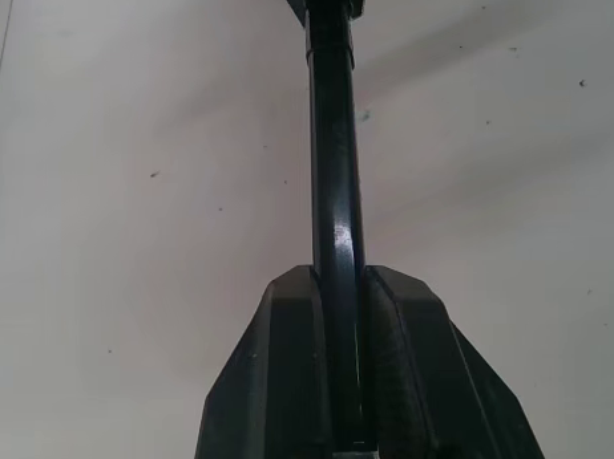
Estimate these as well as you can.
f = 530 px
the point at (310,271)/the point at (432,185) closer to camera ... point at (310,271)
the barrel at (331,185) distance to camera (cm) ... 10
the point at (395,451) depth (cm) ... 7
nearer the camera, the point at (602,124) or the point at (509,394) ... point at (509,394)
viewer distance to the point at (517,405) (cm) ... 7
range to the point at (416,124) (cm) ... 17
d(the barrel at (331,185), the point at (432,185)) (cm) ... 6
